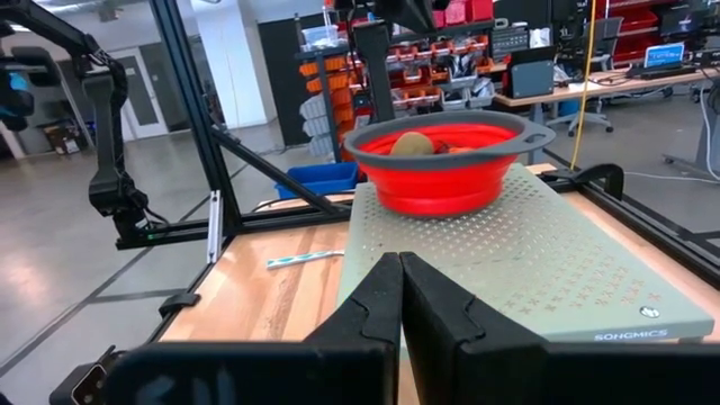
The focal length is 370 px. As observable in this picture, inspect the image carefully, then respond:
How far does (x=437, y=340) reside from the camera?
68mm

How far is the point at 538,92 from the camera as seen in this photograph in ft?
6.931

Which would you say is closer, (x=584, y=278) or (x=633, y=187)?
(x=584, y=278)

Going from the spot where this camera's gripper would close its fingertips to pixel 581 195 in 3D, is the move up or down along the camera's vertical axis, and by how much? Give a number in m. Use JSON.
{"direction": "up", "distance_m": 0.036}

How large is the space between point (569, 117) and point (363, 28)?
3862mm

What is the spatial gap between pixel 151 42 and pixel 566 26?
5.151 metres

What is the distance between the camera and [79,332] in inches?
77.60

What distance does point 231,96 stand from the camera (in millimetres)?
5169

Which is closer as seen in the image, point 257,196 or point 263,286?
point 263,286

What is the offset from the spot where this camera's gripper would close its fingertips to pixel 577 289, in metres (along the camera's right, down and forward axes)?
(0.139, 0.041, 0.140)

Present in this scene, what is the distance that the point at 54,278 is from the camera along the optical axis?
262.3cm

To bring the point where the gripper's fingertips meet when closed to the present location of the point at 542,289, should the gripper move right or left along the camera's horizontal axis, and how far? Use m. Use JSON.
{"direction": "right", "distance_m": 0.118}

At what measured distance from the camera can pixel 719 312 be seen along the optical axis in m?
0.398

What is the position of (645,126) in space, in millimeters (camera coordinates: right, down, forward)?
(2878, -787, 3639)

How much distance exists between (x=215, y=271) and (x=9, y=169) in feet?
21.668

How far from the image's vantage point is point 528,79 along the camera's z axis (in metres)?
2.089

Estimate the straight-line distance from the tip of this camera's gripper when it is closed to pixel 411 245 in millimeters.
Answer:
233

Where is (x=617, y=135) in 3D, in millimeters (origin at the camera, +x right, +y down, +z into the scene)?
(2511, -674, 3529)

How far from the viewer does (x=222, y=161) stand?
2.430 feet

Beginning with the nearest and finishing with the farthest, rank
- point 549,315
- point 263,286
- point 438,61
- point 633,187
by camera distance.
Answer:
point 549,315 → point 263,286 → point 438,61 → point 633,187

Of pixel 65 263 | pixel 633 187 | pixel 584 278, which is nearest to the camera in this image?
pixel 584 278

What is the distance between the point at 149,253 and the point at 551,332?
3122 millimetres

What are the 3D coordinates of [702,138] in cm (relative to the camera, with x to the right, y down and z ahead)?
(225.5, -43.1, 237.3)

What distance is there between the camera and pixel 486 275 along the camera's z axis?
280 millimetres

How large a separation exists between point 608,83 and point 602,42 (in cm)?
192.7

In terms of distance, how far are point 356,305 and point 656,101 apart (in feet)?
19.178

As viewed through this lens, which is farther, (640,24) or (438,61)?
(640,24)
